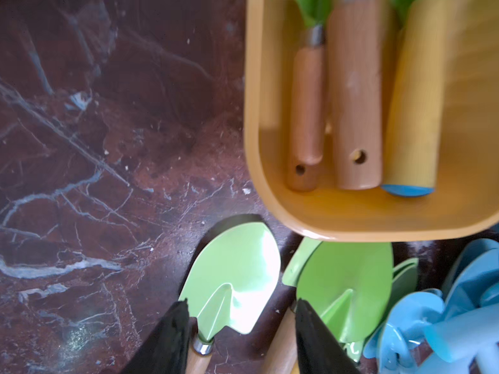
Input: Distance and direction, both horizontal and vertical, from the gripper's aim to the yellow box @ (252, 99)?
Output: Roughly 0.5 cm to the right and 7.9 cm up.
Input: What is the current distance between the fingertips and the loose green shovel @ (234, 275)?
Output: Around 8.3 cm, I'd say.
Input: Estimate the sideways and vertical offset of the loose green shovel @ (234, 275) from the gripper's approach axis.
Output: Aligning the claw with the loose green shovel @ (234, 275) in gripper coordinates takes 0.5 cm to the left and 5.0 cm down.
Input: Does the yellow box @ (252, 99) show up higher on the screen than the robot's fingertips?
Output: Yes.
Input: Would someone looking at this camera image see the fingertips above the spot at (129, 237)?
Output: No.
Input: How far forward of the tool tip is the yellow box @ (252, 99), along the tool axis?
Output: 3.1 cm.
